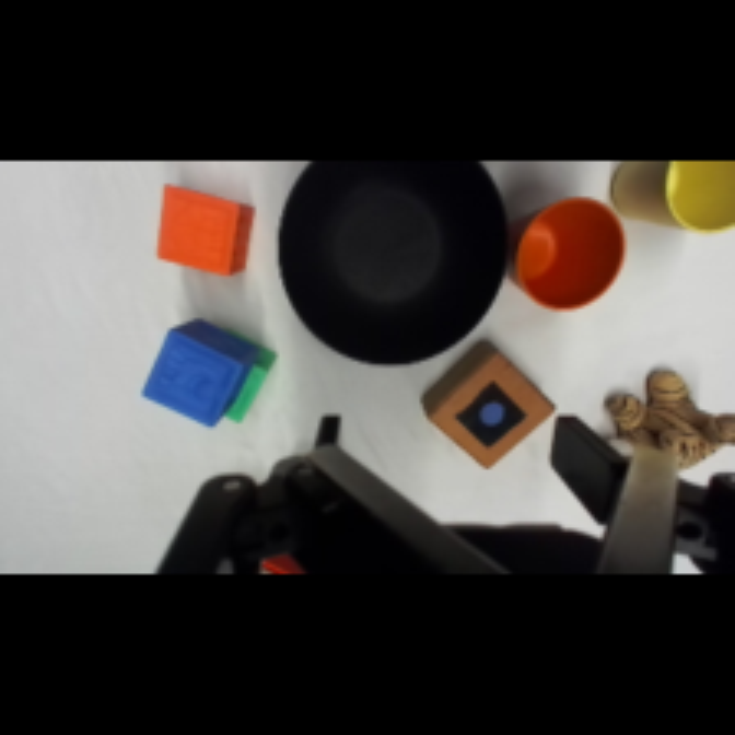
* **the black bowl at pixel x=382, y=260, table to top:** 57 mm.
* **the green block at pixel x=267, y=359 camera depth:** 361 mm.
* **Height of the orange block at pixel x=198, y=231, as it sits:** 55 mm.
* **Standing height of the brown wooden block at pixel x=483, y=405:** 40 mm.
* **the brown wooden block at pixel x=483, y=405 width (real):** 88 mm.
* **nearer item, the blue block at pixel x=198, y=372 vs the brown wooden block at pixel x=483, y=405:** The blue block.
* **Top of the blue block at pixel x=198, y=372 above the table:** 105 mm.
